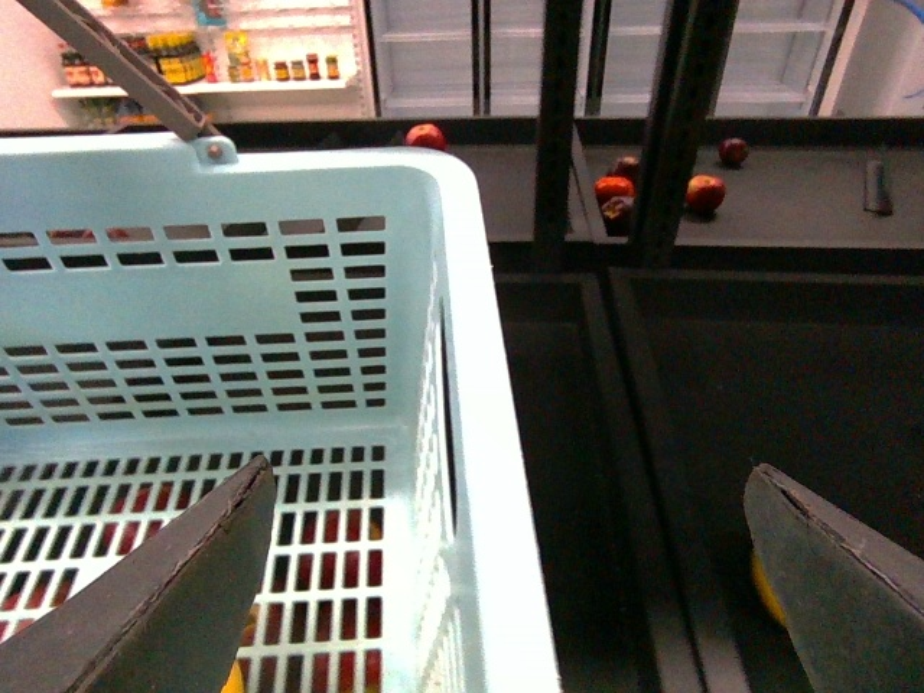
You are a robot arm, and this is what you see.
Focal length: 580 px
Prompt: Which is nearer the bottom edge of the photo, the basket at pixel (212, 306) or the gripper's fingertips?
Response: The gripper's fingertips

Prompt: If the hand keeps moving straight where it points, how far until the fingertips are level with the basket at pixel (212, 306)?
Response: 201 millimetres

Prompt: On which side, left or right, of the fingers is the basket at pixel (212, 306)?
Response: Left

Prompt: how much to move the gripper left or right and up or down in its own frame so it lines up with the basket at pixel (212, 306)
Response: Left: 142 millimetres; down: 62 millimetres

